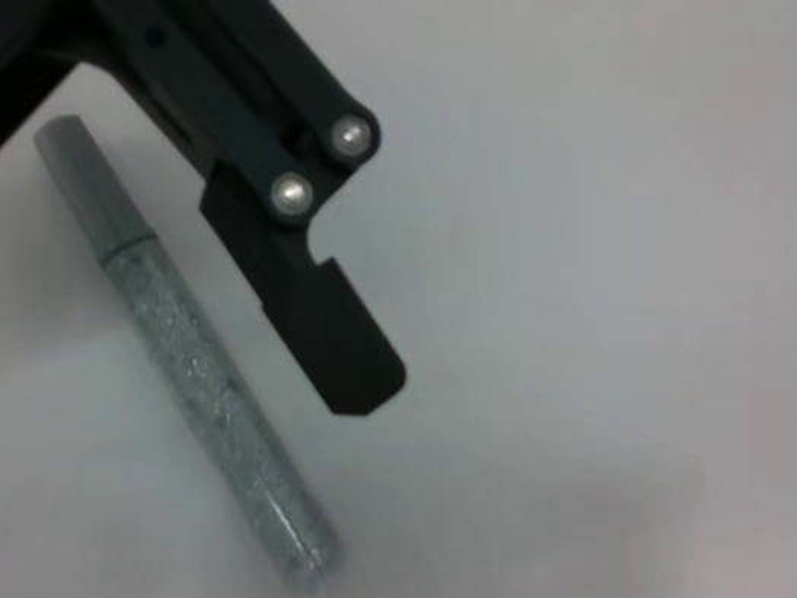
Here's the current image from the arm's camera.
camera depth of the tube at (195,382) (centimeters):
19.1
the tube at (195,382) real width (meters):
0.014
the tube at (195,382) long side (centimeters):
11.3
